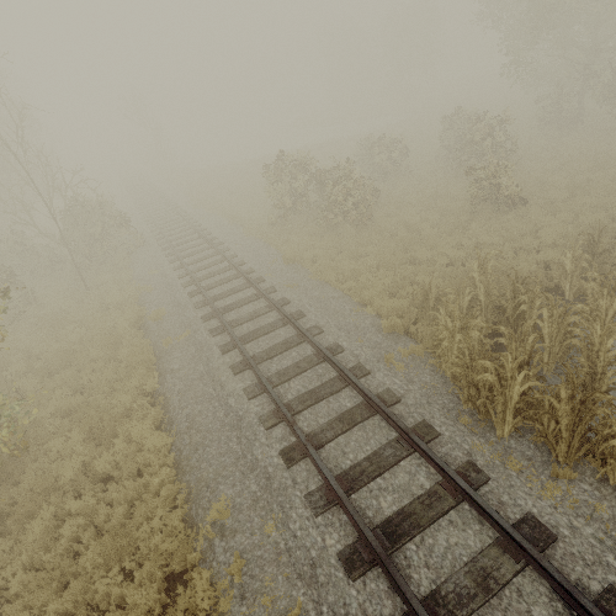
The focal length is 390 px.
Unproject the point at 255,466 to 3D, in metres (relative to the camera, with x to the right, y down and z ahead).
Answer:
(-0.95, 2.84, 7.32)

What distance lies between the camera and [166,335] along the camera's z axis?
1216 centimetres

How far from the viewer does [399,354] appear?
913 centimetres

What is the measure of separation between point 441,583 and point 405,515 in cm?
92

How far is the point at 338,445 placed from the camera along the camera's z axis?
7193mm

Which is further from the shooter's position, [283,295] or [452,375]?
[283,295]

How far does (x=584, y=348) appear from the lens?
7.24m

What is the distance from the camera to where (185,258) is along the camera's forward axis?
17235 millimetres

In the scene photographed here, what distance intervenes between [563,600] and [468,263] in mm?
9320

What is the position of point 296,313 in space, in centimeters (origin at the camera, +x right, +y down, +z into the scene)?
(-33, 13, 1122)

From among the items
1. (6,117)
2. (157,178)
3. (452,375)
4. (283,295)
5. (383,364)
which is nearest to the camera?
(452,375)

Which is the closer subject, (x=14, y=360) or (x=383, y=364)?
(x=383, y=364)

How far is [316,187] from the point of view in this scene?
734 inches

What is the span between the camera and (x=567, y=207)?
1404 cm

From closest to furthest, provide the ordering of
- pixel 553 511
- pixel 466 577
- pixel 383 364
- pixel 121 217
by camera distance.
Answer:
pixel 466 577 → pixel 553 511 → pixel 383 364 → pixel 121 217

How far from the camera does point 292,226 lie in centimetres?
1889

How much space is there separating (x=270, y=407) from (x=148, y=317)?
668 cm

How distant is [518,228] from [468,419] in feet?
30.0

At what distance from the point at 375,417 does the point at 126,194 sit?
34755 millimetres

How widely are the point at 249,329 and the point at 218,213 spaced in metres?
13.6

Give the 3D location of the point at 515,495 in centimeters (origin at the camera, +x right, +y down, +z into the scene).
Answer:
(298, 268, 579)

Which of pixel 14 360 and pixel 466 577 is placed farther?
pixel 14 360
